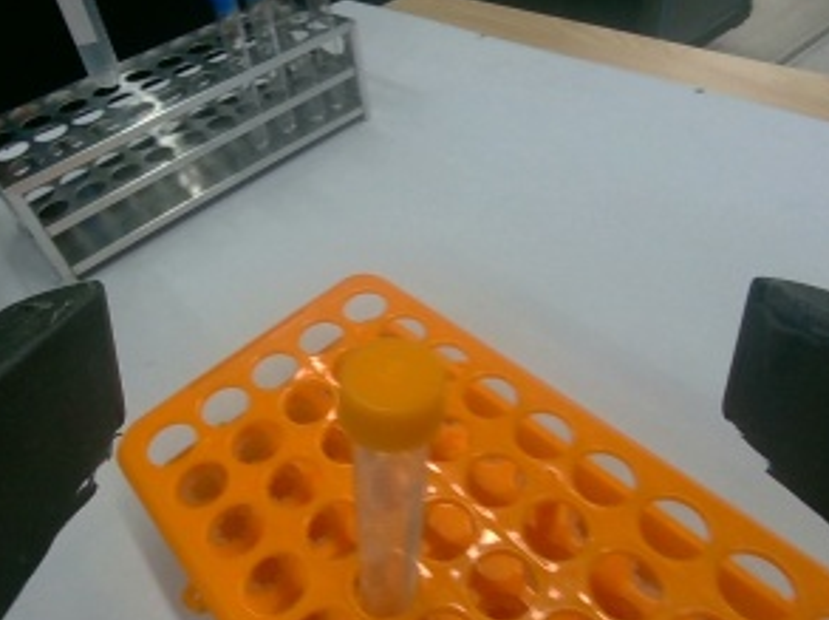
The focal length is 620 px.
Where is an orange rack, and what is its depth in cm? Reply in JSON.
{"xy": [584, 550], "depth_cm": 16.7}
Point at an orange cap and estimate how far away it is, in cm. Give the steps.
Pixel: (389, 372)
Opposite edges: (393, 338), (393, 451)
Size in the image = 451 − 338 = 113 px
True size ≈ 2.2 cm
Distance from the camera = focal length × true size / size in the image = 620 × 2.2 / 113 = 12.1 cm
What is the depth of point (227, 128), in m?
0.393
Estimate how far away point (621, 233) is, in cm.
32.8
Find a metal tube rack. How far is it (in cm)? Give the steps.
Pixel: (157, 145)
Opposite edges: (11, 207), (355, 54)
Size in the image = √((355 − 11)² + (207 − 54)²) = 376 px
True size ≈ 24.2 cm
Distance from the camera = focal length × true size / size in the image = 620 × 24.2 / 376 = 39.9 cm
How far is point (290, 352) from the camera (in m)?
0.236
